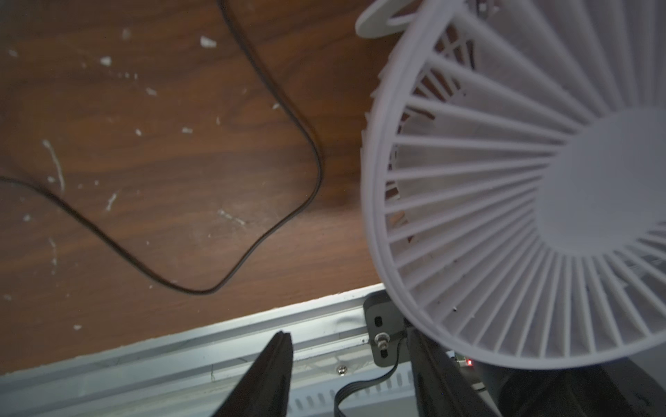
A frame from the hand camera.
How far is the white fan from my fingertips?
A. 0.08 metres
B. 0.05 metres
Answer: A
